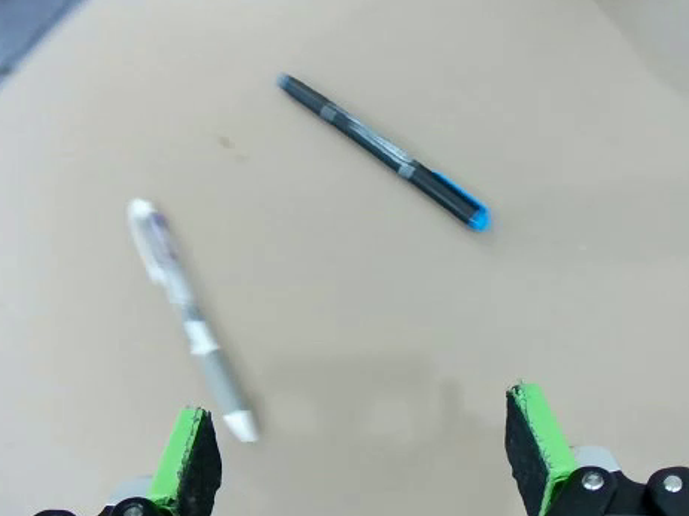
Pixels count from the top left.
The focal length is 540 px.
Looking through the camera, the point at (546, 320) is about 249 mm away.
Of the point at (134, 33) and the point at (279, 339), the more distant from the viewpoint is the point at (134, 33).
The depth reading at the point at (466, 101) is 269 mm.
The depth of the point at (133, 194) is 298 mm.
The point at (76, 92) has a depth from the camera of 317 mm.
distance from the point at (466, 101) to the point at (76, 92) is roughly 248 mm
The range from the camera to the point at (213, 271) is 283 mm.
